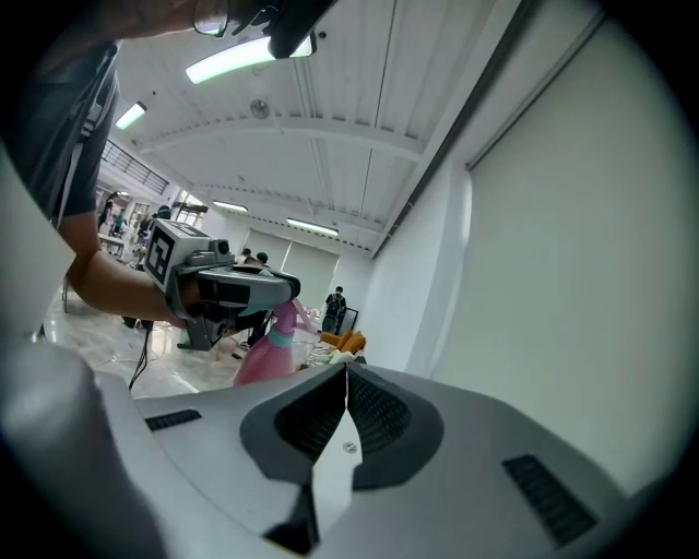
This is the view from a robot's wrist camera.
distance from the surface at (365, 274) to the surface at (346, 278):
19 inches.
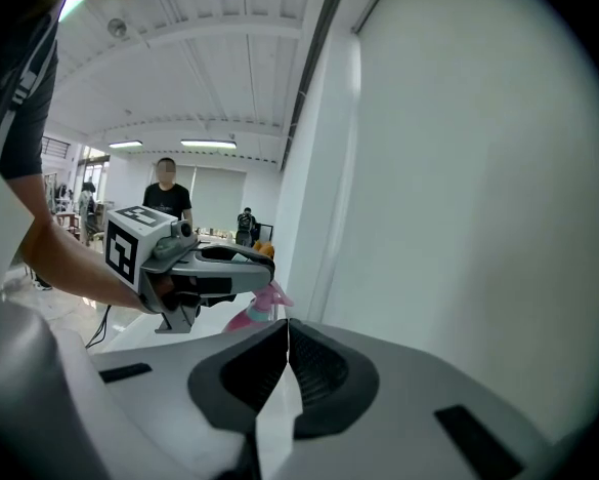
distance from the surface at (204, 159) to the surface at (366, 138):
177 inches.
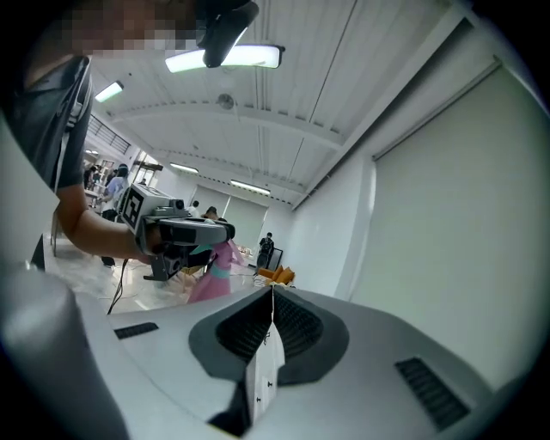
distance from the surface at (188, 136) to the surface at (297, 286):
148 inches.
